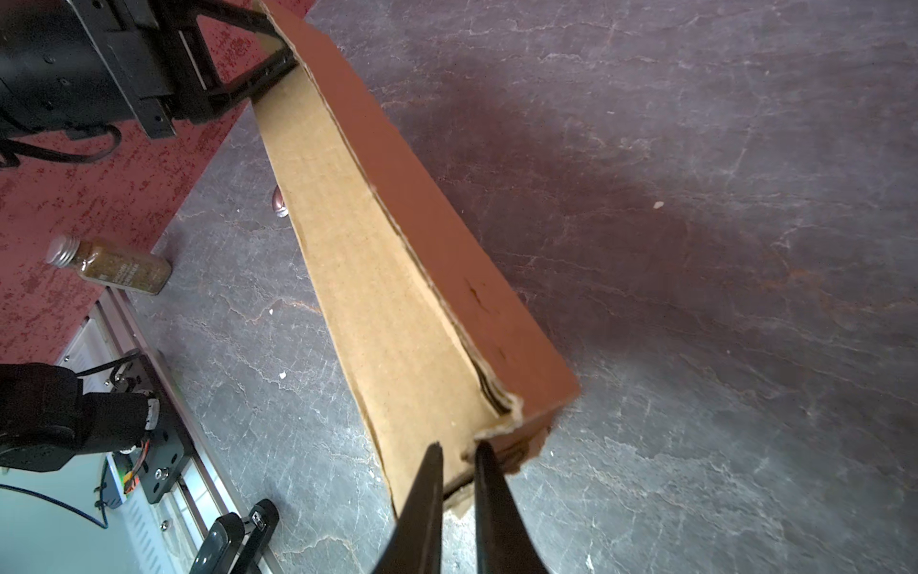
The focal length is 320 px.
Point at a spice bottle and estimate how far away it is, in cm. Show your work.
Pixel: (111, 266)
Opposite edges: (103, 284), (114, 244)
Span in pixels = √((114 − 103)² + (284 − 244)²) = 41 px
True span ≈ 5.4 cm
Depth = focal length × true span ÷ span in pixels = 320 × 5.4 ÷ 41 = 42.1 cm
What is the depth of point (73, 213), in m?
0.505
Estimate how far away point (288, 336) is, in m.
0.373
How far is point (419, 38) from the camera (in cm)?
43.9
